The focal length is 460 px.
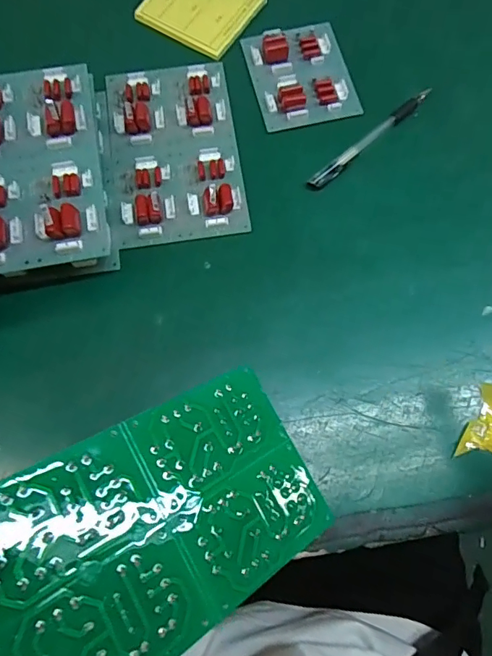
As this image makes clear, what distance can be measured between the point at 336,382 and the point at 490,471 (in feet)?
0.430

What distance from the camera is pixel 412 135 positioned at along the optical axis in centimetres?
43.3

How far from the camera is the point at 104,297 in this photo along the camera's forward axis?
0.390m

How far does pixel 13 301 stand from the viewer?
1.280ft

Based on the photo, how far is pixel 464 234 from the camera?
16.32 inches

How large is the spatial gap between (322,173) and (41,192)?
240 mm

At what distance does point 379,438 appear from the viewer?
1.168 feet

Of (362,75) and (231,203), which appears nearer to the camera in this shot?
(231,203)

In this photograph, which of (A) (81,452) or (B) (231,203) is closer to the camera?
(A) (81,452)

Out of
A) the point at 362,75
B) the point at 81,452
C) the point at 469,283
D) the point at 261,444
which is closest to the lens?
the point at 81,452

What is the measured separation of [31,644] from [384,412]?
10.58 inches

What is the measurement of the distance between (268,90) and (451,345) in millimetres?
297

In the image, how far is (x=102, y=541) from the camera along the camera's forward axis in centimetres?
23.4

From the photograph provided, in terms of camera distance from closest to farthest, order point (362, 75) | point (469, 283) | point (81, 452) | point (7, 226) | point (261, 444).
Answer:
1. point (81, 452)
2. point (261, 444)
3. point (7, 226)
4. point (469, 283)
5. point (362, 75)

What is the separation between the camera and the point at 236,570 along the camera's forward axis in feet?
0.836

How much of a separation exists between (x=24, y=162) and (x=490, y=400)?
1.390 ft

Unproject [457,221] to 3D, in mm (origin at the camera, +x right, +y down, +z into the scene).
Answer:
(192, -97, 418)

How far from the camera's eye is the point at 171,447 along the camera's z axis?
268 mm

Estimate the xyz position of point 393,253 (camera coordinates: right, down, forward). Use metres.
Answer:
(0.129, -0.065, 0.405)

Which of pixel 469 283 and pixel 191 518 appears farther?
pixel 469 283

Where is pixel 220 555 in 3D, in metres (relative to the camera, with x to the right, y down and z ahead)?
(-0.014, 0.126, 0.255)

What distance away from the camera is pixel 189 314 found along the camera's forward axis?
390mm

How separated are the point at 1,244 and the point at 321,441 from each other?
11.38 inches
